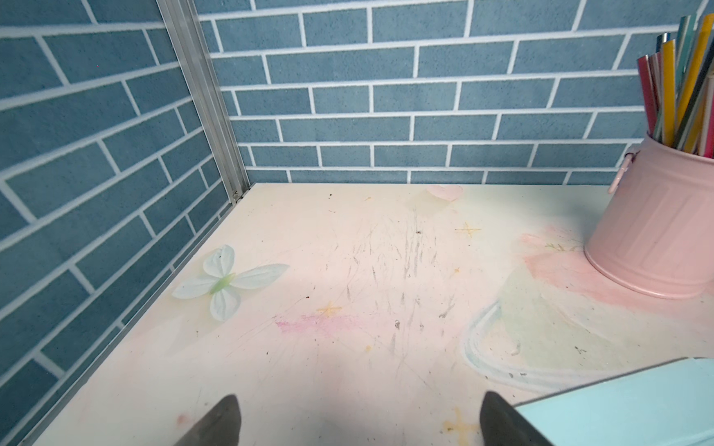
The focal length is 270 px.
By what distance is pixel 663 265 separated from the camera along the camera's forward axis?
234mm

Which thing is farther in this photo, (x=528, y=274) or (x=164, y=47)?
(x=164, y=47)

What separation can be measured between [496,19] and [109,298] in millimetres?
556

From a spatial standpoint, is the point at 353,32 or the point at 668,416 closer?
the point at 668,416

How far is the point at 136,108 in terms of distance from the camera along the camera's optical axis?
347 millimetres

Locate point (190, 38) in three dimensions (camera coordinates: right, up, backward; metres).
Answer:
(-0.232, 0.240, -0.408)

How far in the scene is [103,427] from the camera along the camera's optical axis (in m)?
0.190

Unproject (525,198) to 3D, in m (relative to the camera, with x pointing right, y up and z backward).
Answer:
(0.240, 0.030, -0.394)

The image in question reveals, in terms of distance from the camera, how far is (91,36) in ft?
0.988

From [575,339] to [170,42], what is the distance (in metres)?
0.574

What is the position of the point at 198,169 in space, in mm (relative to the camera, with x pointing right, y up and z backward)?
(-253, 78, -450)

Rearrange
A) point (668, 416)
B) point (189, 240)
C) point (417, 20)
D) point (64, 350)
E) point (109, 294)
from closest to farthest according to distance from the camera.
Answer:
point (668, 416)
point (64, 350)
point (109, 294)
point (417, 20)
point (189, 240)

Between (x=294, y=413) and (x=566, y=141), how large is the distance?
1.623ft

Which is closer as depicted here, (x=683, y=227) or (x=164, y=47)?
(x=683, y=227)

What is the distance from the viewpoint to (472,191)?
0.420 metres

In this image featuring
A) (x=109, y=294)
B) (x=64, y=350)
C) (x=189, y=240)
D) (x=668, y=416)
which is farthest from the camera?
(x=189, y=240)

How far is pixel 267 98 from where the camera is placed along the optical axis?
0.460 meters

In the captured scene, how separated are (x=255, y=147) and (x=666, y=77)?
0.508m

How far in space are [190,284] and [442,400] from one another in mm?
277

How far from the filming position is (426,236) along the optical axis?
0.343 meters

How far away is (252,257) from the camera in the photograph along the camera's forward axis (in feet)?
1.088

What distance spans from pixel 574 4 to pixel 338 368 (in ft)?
1.526

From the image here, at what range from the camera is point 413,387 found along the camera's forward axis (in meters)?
0.198
